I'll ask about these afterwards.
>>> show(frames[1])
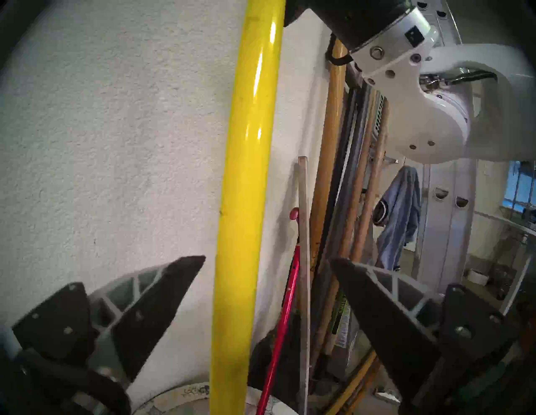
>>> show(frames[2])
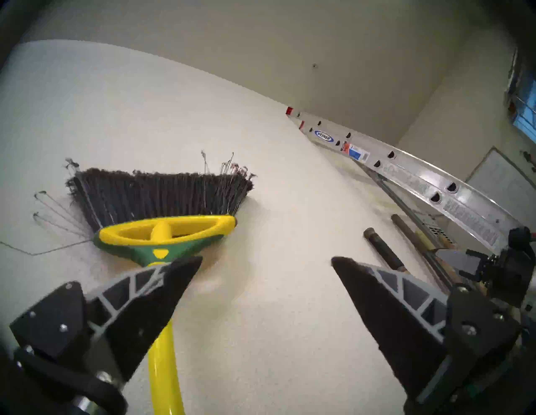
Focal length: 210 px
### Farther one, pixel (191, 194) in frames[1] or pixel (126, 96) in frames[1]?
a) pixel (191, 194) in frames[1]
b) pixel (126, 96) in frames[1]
a) pixel (191, 194) in frames[1]

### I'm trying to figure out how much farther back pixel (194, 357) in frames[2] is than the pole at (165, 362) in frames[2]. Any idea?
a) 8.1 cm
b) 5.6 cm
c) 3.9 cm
a) 8.1 cm

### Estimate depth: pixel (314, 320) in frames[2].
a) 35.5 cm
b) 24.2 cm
a) 35.5 cm

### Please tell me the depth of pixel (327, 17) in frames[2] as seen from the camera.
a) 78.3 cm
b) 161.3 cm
b) 161.3 cm

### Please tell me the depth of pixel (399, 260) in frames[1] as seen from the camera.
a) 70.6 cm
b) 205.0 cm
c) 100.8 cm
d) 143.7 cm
c) 100.8 cm

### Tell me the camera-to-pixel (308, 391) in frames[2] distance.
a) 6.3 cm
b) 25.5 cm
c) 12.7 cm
b) 25.5 cm

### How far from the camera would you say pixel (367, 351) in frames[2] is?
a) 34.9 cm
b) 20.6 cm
a) 34.9 cm

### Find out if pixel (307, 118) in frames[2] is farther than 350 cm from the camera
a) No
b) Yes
a) No

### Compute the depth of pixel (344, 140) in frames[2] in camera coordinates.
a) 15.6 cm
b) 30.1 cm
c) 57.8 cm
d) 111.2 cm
d) 111.2 cm

